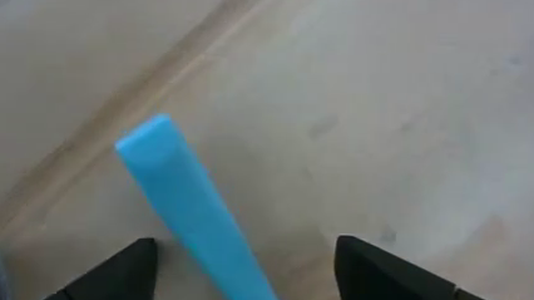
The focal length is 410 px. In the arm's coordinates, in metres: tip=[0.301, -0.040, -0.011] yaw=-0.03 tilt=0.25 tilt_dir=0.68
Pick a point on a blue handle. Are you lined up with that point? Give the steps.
Blue handle: at (201, 235)
Spot straight below the gripper: (247, 252)
Gap right in the image ≈ -0.013 m
Gap up in the image ≈ 0.008 m
Image right, in the arm's axes = (cos(yaw), sin(yaw)) = (cos(-0.03), sin(-0.03)) = (1.000, -0.030)
Image up, in the arm's axes = (-sin(yaw), cos(yaw)) = (0.030, 1.000)
Move = gap right × image right + gap up × image up = -0.013 × (1.000, -0.030) + 0.008 × (0.030, 1.000) = (-0.013, 0.008) m
New position = tip + move = (0.301, -0.040) + (-0.013, 0.008) = (0.288, -0.032) m
Length of the move = √((-0.013)² + 0.008²) = 0.015 m
Lined up (within 0.02 m)? 0.015 < 0.02, so yes
